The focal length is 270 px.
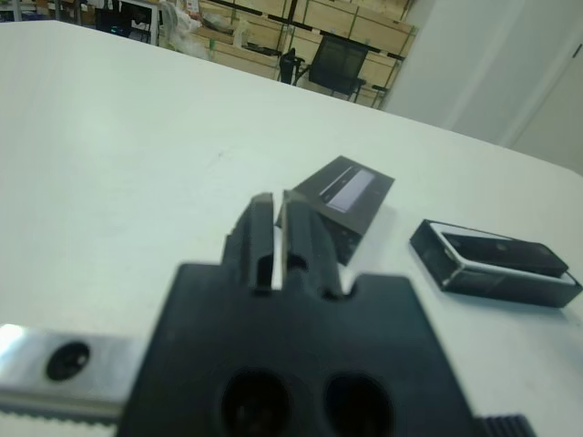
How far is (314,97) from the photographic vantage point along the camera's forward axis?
542 millimetres

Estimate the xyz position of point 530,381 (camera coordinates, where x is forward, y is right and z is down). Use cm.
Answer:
(13.3, 13.0, 8.3)

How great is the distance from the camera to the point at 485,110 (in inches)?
81.41

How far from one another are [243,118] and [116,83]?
16.5 cm

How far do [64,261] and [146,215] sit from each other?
0.048 meters

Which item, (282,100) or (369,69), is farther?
(369,69)

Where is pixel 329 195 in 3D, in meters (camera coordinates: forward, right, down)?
(0.183, 0.035, -0.017)

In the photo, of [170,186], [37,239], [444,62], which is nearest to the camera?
[37,239]

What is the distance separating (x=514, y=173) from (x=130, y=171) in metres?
0.587

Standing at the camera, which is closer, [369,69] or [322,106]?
[322,106]

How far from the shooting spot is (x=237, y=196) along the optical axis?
20.3cm

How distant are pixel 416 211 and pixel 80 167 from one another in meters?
0.280

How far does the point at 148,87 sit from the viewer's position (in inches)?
13.76

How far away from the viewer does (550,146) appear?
182.0 cm

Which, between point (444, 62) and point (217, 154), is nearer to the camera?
point (217, 154)

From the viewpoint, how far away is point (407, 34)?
2.111m

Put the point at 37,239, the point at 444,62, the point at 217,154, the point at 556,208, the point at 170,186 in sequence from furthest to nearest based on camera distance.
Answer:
the point at 444,62, the point at 556,208, the point at 217,154, the point at 170,186, the point at 37,239

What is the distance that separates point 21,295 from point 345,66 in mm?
2417

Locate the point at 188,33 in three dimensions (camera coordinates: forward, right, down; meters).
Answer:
(2.147, -0.724, -1.506)

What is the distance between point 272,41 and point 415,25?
113.4 centimetres

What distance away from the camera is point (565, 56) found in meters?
1.742

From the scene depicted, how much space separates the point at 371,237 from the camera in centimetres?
20.3

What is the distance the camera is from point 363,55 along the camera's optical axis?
204.9 cm
